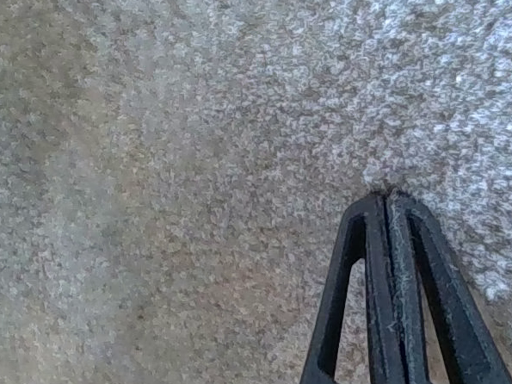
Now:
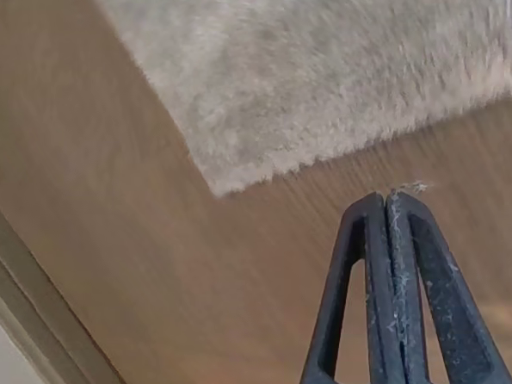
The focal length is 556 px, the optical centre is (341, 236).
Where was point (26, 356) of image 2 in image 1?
out of view
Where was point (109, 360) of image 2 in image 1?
out of view
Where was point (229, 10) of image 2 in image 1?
[41, 354]
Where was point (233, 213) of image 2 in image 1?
out of view
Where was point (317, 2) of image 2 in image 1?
[117, 336]
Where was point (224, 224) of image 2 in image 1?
out of view
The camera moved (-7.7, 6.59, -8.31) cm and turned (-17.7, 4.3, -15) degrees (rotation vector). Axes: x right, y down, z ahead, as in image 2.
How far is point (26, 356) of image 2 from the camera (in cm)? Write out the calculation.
Match in image 1: out of view, so can't triangulate
Depth ≈ 65.4 cm
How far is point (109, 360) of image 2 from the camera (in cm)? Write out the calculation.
Match in image 1: out of view, so can't triangulate
Depth ≈ 70.8 cm
